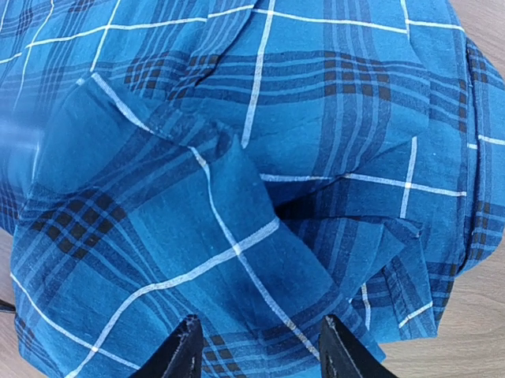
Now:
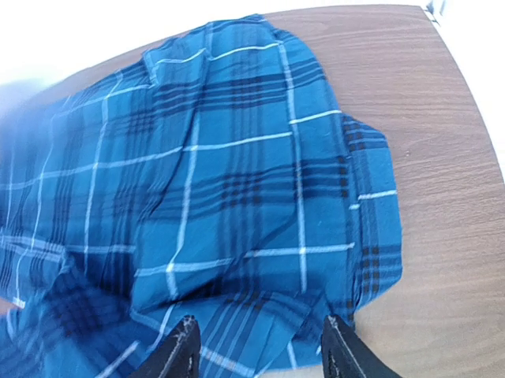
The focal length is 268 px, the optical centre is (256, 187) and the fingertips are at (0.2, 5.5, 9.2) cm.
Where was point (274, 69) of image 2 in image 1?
out of view
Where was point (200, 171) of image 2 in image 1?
[280, 42]
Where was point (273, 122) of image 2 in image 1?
[382, 12]
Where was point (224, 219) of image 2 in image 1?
[335, 109]
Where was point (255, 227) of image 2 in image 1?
[377, 132]
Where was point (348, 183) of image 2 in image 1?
[467, 116]
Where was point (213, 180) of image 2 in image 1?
[304, 55]
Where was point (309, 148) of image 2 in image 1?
[425, 58]
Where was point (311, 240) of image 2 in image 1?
[420, 174]
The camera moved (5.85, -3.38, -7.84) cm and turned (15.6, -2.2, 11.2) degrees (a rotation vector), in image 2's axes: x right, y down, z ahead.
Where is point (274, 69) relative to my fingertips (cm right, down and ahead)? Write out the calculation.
Match in image 1: out of view, so can't triangulate
Estimated depth ≈ 27.6 cm
Right of the camera ≈ 2.0 cm
Down from the camera ≈ -13.0 cm
From the fingertips = (right, down, depth) - fingertips = (2.0, -13.0, 27.6) - (0.2, 5.5, 9.2) = (1.8, -18.5, 18.4) cm
Is that point where the fingertips would close? no
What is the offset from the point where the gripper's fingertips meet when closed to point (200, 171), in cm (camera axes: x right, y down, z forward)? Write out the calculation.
Match in image 1: (280, 42)
Lens distortion: noticeable, but triangulation still works here
With the camera's turn undone = (280, 42) rotated by (-15.6, 2.2, -11.2) degrees = (268, 123)
Disparity in x = 268 - 200 = 68 px
Pixels from centre = 268 - 256 = 12 px
Depth = (focal length * move right - pixels from centre * move ahead) / disparity = (268 * 5.85 - 12 * (-7.84)) / 68 = (1567.8 - (-94.08)) / 68 = 1661.88 / 68 = 24.4 cm
Right of the camera = (x - centre x) * depth / focal length = (200 - 256) * 24.4 / 268 = -5.1 cm
Down from the camera = (y - centre y) * depth / focal length = (171 - 187) * 24.4 / 268 = -1.5 cm
From the fingertips = (right, down, depth) - fingertips = (-5.1, -1.5, 24.4) - (0.2, 5.5, 9.2) = (-5.3, -7.0, 15.2) cm
Is that point where the fingertips would close? no
